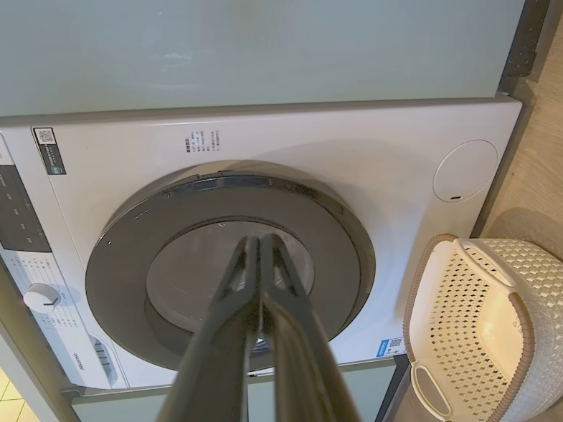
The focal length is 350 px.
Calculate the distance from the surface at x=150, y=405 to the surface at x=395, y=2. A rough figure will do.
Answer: It's about 92 cm.
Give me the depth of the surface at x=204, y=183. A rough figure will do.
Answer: Looks like 46 cm.
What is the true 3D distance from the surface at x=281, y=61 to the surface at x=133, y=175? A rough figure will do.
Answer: My estimate is 25 cm.
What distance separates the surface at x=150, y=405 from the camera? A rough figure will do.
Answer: It's roughly 80 cm from the lens.
